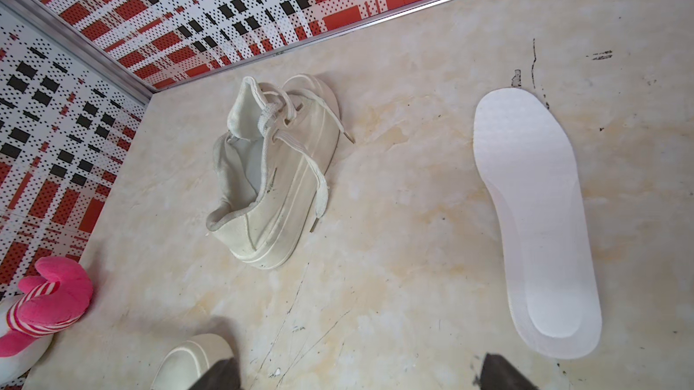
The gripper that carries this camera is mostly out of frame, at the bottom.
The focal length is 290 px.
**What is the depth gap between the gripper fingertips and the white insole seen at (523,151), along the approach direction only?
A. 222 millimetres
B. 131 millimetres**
A

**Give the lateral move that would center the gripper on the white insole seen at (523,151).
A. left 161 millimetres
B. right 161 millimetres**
B

